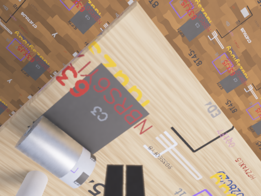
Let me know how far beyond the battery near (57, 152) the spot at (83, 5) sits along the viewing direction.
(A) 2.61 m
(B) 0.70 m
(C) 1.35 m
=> (B)
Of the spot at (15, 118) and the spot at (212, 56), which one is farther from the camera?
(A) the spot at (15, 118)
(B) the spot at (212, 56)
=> (B)
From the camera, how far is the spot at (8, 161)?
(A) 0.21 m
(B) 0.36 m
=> (A)
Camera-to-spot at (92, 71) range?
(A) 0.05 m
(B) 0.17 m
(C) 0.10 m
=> (B)
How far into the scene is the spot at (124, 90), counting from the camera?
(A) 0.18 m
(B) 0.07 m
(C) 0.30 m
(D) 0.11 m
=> (A)
